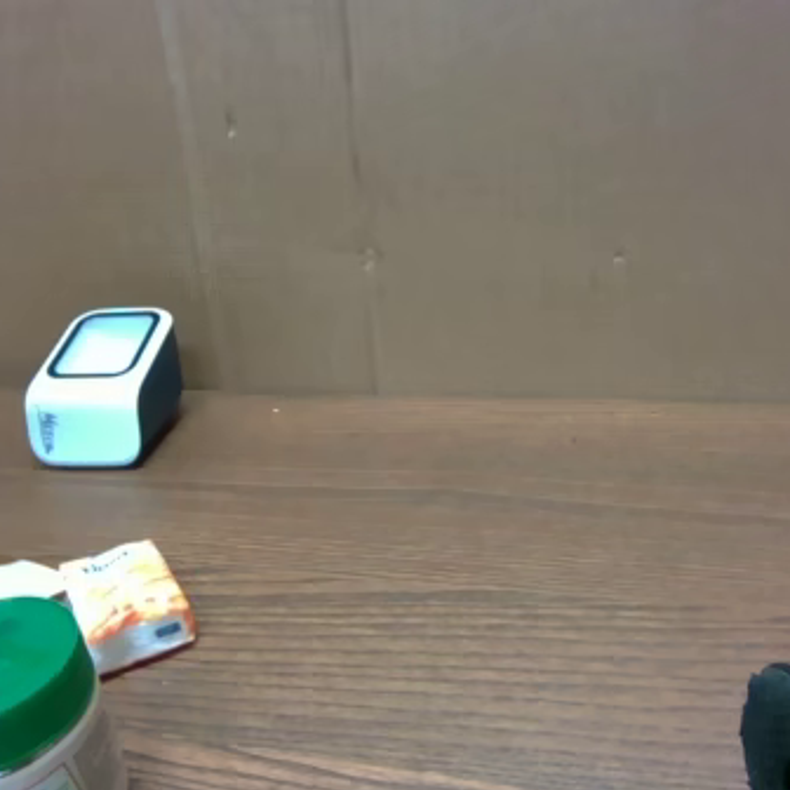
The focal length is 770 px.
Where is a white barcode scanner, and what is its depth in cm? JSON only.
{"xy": [109, 384], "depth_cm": 55.2}
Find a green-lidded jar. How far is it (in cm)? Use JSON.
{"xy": [55, 774], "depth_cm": 25.6}
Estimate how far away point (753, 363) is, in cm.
57.4
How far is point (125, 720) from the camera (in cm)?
34.2
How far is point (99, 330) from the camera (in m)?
0.605
